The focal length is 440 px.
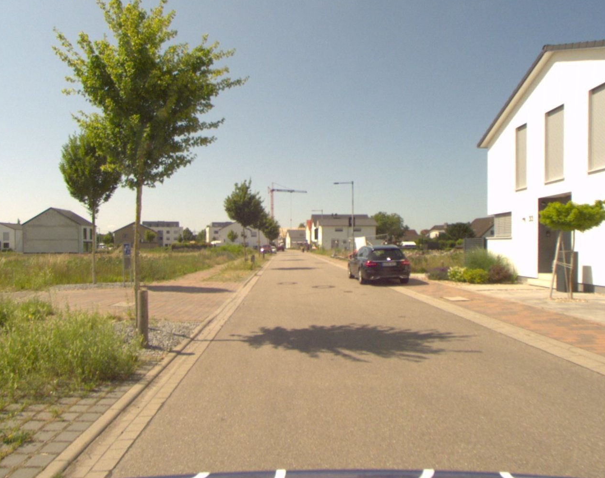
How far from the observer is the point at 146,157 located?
7.45 meters

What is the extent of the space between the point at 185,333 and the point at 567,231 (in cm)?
899

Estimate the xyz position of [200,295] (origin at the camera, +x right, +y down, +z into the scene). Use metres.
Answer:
(-3.40, 1.87, 14.19)

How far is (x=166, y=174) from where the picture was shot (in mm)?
7592

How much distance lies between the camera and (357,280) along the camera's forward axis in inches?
752

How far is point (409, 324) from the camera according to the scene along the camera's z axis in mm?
8905

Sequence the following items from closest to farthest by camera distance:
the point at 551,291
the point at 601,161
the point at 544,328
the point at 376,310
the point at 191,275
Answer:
the point at 544,328 < the point at 376,310 < the point at 601,161 < the point at 551,291 < the point at 191,275

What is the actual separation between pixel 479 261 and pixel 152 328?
41.2 feet

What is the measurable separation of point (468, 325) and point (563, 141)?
27.7 feet

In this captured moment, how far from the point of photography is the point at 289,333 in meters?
8.18

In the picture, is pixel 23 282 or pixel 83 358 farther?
pixel 23 282

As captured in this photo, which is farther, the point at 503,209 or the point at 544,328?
the point at 503,209

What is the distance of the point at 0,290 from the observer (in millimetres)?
14589

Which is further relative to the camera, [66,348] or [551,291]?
[551,291]

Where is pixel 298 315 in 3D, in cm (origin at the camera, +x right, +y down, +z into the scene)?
(-14, 184, 1050)

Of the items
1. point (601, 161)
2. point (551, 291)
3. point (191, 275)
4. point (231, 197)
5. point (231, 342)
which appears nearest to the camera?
point (231, 342)

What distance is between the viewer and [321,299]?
1319cm

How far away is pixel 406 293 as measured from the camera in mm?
14237

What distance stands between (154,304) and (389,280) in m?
8.06

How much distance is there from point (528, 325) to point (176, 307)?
8.23 meters

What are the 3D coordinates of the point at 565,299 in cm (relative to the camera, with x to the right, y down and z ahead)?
(699, 162, 1199)

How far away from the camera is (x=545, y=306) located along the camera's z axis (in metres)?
10.8

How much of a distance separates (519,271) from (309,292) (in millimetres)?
7726
